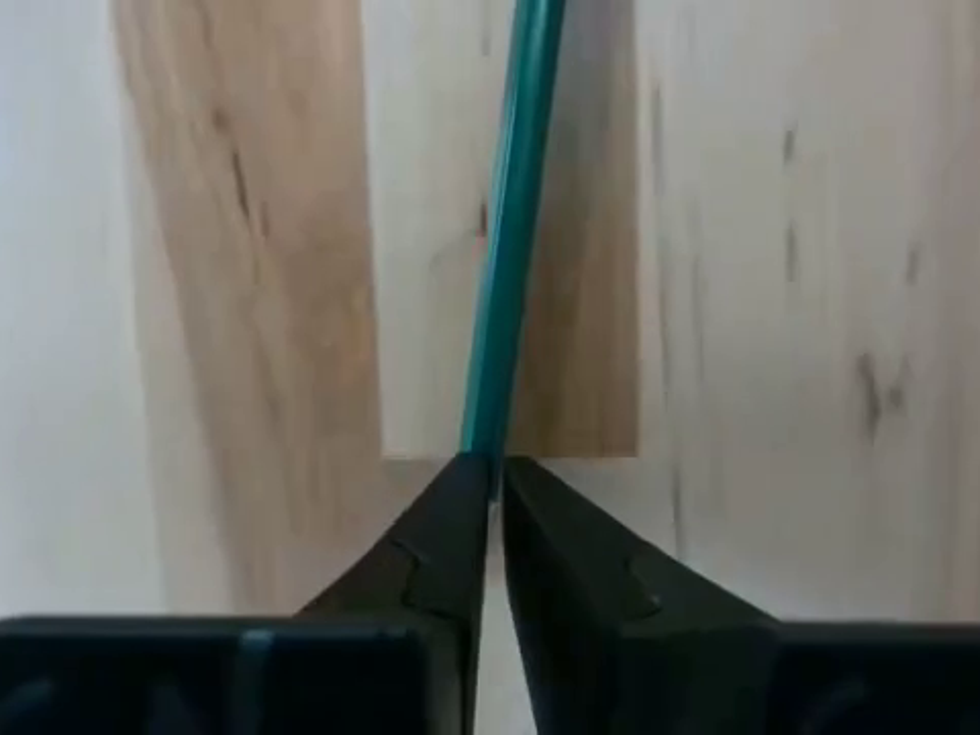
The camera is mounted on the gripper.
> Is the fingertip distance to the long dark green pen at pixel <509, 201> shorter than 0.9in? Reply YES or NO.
NO
